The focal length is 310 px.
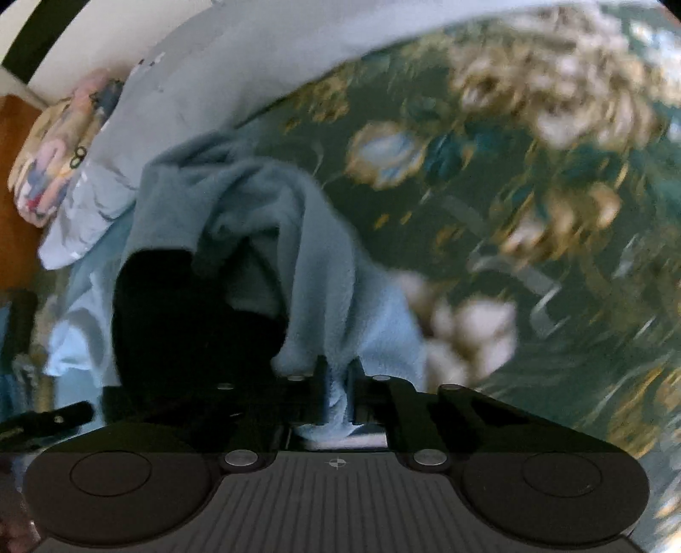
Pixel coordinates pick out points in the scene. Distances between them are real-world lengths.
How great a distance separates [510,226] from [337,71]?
0.29 m

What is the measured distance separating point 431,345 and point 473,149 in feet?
0.52

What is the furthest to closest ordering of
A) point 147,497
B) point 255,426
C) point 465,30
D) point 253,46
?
point 253,46
point 465,30
point 255,426
point 147,497

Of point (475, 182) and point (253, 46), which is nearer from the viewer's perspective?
point (475, 182)

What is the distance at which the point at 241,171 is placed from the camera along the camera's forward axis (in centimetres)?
20.4

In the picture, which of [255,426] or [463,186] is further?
[463,186]

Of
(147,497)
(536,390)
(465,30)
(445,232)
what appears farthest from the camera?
(465,30)

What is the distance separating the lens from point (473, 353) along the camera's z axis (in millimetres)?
176

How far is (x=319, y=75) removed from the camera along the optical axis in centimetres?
33.2

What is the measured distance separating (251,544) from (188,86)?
54.7 centimetres

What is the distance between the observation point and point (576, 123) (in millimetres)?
183

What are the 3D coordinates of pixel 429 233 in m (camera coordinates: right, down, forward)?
(0.064, -0.040, 0.214)

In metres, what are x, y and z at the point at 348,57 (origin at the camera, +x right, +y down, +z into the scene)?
(0.014, -0.287, 0.315)

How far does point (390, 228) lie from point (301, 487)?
20.3cm

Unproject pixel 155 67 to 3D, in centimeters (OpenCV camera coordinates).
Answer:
(-56.8, -70.3, 69.4)

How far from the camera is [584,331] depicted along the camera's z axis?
0.486 feet

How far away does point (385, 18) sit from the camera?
27.8cm

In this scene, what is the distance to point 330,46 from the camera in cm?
30.1

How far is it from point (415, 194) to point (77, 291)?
636 millimetres

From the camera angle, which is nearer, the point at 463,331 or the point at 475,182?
the point at 463,331

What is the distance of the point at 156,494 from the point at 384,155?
10.69 inches

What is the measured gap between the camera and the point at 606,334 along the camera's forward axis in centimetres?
14.0

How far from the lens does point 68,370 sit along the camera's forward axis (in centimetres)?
41.7
